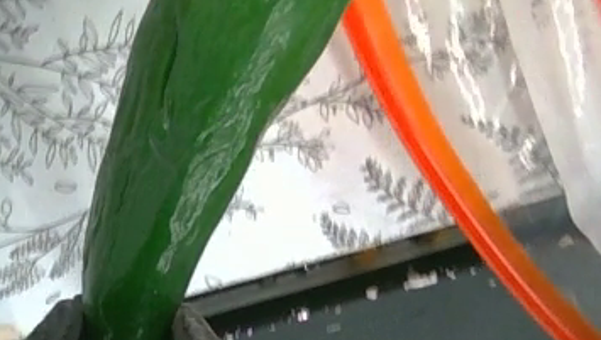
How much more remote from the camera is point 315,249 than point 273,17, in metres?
0.114
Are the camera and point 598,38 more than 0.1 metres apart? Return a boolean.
True
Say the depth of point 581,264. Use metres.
0.254
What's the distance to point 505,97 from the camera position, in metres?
0.219
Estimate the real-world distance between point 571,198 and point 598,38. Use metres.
0.047
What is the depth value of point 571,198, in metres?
0.235
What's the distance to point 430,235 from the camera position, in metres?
0.233
